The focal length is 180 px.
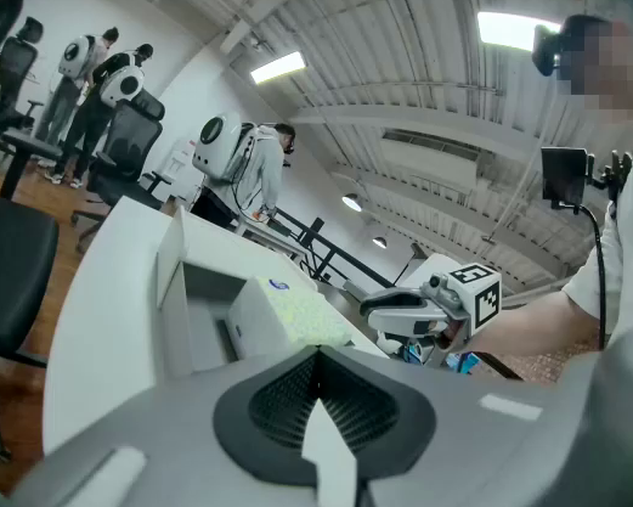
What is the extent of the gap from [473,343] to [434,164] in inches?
107.44

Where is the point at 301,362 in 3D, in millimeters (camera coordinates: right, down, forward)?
(-7, 55, 84)

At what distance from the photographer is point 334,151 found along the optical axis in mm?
4086

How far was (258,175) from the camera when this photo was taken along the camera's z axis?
121.9 cm

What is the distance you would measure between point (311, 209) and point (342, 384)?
4.59m

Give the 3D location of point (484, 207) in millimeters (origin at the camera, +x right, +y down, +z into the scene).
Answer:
(2841, -794, 2423)

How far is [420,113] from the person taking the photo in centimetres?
175.8

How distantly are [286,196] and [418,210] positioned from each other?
308.7cm

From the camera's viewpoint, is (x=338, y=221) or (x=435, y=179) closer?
(x=435, y=179)

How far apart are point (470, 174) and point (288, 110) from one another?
3.56m

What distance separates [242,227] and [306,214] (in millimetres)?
3291

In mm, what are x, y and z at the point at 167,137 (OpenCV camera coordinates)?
(-2469, -1919, 2242)

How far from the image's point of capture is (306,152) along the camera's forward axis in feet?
13.11

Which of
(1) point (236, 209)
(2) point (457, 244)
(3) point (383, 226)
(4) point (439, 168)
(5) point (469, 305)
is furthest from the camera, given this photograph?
(3) point (383, 226)

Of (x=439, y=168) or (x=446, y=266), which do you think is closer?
(x=446, y=266)

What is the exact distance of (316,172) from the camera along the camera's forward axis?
14.118 ft

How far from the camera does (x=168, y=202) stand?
2.55 metres

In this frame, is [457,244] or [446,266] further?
[457,244]

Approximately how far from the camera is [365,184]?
4.13 meters

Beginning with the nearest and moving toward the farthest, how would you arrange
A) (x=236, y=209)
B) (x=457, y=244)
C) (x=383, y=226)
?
1. (x=236, y=209)
2. (x=457, y=244)
3. (x=383, y=226)

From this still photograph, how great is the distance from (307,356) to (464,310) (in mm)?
215

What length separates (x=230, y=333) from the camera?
0.667 ft

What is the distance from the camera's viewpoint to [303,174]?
4113mm
